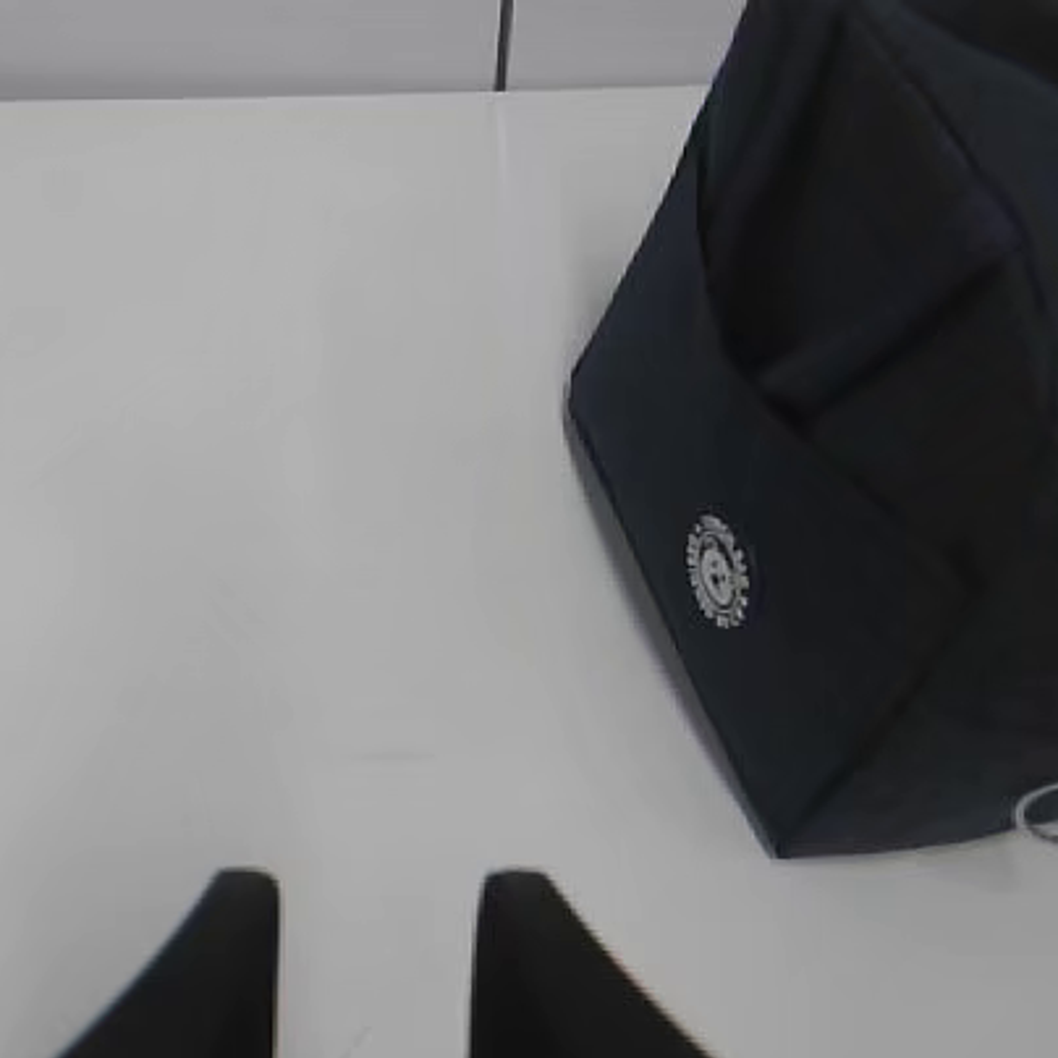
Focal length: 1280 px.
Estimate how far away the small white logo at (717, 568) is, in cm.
39.0
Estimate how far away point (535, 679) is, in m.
0.42
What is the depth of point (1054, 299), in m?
0.28
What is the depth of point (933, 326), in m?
0.30
